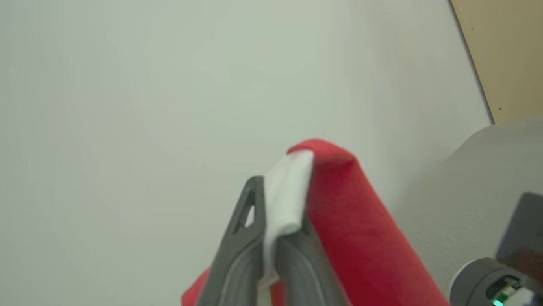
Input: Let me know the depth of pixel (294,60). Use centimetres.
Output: 98.1 centimetres, roughly.
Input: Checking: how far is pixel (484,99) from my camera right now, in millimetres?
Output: Roughly 1263 millimetres.
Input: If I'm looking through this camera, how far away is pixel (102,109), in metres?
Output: Roughly 0.706 metres.
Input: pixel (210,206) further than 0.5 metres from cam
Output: yes
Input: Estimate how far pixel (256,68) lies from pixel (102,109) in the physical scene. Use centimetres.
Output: Estimated: 42.2 centimetres.
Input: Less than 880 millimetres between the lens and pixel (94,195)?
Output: yes
